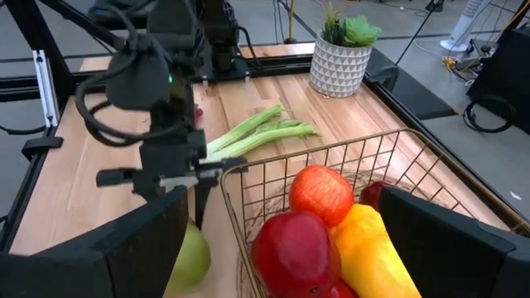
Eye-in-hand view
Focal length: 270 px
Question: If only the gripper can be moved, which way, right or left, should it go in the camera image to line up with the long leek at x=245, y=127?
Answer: Left.

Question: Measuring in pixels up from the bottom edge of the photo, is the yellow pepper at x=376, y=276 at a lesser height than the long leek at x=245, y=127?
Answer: Yes.

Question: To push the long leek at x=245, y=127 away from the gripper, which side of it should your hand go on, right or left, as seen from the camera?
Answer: Right.

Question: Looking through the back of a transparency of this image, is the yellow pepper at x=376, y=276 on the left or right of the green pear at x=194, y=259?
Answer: Left.

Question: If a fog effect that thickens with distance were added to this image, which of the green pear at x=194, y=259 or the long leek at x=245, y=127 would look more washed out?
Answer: The long leek.

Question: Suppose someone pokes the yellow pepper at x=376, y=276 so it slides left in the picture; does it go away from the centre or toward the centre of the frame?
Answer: Toward the centre.

